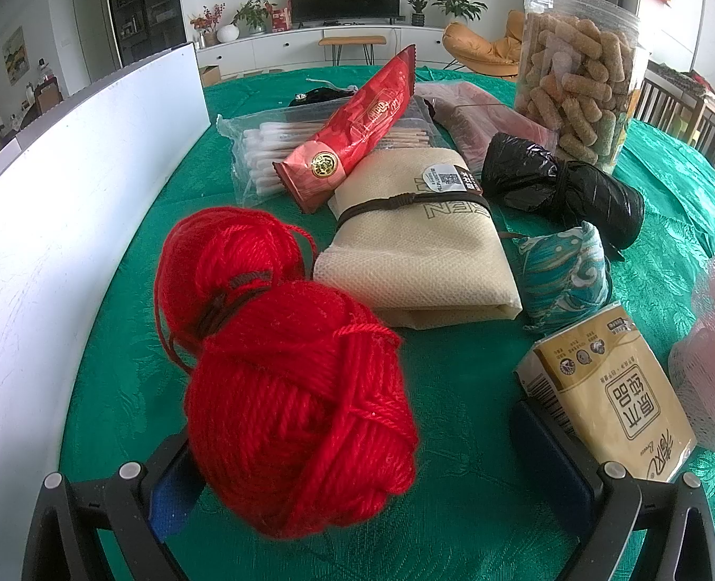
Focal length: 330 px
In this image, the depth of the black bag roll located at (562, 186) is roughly 14.8cm.
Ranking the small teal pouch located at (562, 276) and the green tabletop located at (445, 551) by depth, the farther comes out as the small teal pouch.
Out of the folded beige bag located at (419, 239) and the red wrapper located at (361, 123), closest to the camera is the folded beige bag.
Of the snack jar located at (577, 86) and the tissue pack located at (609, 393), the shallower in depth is the tissue pack.
